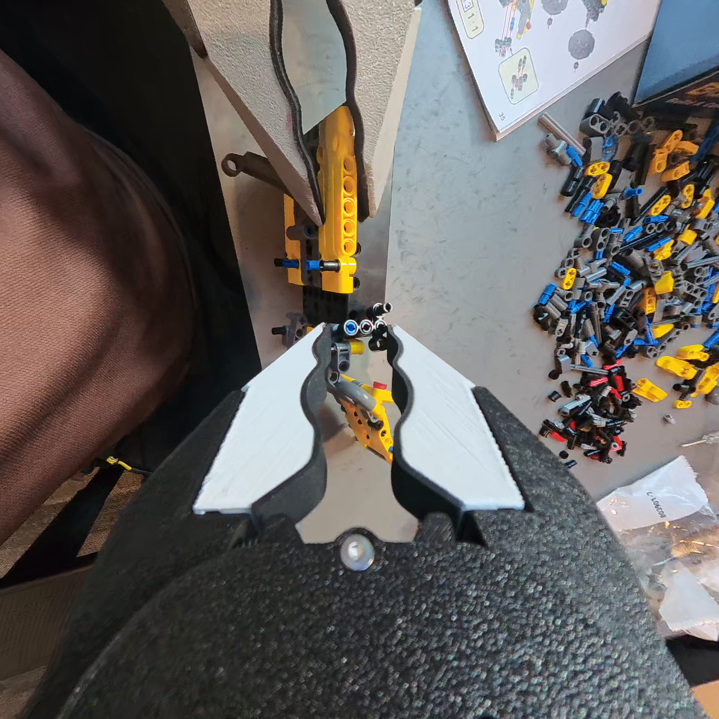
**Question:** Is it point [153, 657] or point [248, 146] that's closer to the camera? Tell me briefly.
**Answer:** The nearer one is point [153, 657].

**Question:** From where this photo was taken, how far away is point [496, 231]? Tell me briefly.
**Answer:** Roughly 8 in.

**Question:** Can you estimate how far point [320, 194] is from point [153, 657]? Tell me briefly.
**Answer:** It's about 6 in.

